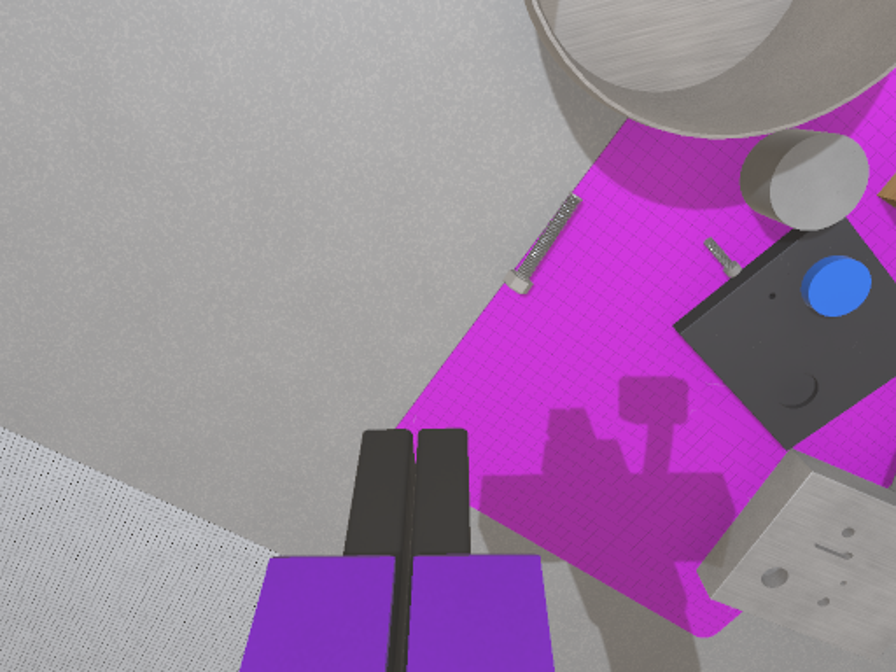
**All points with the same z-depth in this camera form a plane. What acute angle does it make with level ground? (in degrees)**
22°.

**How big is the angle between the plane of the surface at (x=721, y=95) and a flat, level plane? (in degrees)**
76°.

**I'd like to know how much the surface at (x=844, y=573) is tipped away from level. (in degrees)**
1°.

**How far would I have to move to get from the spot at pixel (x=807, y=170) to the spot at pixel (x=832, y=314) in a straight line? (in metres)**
0.10 m.

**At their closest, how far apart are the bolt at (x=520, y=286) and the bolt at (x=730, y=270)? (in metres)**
0.08 m.

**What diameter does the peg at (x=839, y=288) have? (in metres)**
0.04 m.

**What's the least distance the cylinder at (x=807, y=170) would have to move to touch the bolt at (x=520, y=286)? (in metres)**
0.09 m.

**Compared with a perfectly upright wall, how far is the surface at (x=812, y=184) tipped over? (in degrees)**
90°.

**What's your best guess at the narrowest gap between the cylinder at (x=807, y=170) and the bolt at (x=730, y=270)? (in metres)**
0.03 m.

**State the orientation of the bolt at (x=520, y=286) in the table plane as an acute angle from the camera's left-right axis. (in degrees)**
59°.

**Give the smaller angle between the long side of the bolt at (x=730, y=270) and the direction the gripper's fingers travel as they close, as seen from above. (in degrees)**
46°.

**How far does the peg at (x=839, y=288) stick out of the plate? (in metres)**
0.01 m.

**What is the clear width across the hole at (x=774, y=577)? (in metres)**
0.02 m.

